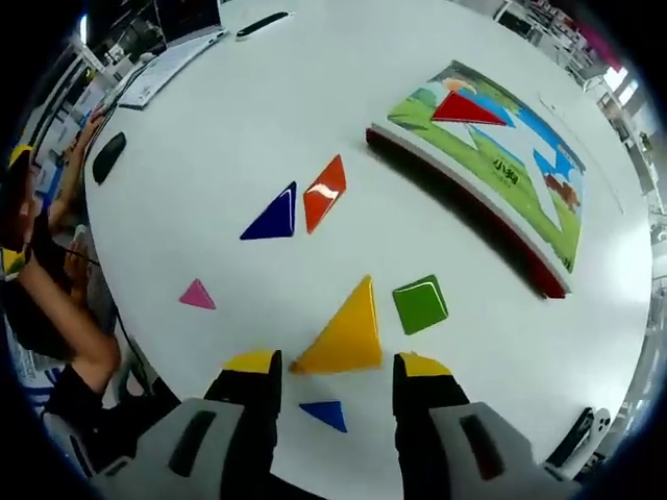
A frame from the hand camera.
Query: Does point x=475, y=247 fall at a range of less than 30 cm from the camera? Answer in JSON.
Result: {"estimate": true}
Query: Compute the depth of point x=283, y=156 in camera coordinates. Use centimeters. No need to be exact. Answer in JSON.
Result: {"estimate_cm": 16}
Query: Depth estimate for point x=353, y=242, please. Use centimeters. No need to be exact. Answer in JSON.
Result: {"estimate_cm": 15}
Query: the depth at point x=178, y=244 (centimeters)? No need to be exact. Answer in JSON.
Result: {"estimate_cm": 16}
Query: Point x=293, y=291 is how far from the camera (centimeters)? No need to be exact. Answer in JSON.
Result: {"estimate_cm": 14}
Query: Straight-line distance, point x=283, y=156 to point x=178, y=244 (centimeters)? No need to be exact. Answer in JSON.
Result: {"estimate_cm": 12}
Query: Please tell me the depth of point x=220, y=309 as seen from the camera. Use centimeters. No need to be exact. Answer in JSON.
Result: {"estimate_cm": 14}
